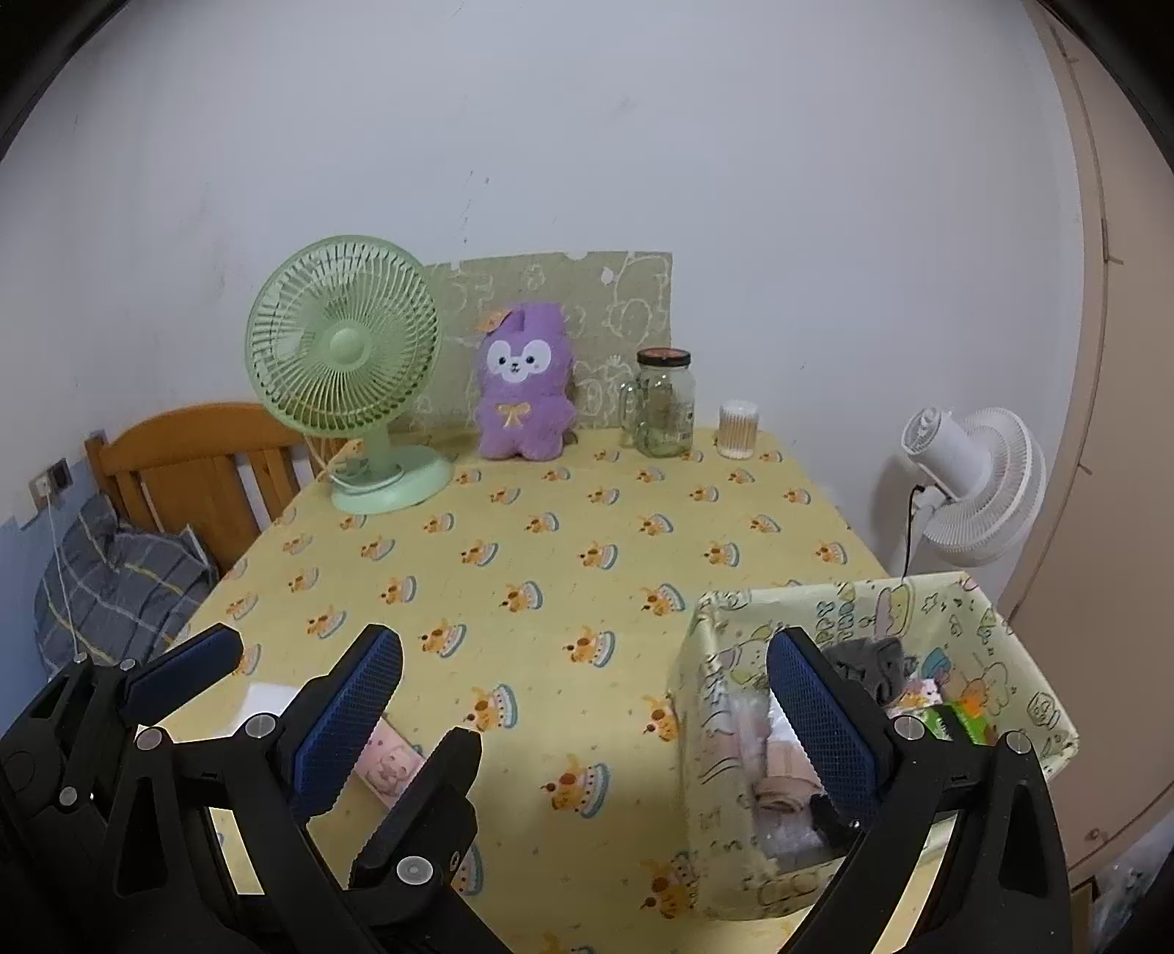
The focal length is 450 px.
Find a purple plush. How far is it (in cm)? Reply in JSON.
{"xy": [523, 415], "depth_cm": 58.1}
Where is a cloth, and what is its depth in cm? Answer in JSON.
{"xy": [874, 664], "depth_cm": 18.6}
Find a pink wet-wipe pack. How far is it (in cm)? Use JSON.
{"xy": [389, 763], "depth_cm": 22.2}
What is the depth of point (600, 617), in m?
0.349
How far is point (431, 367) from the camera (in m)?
0.460
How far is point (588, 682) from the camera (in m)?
0.292
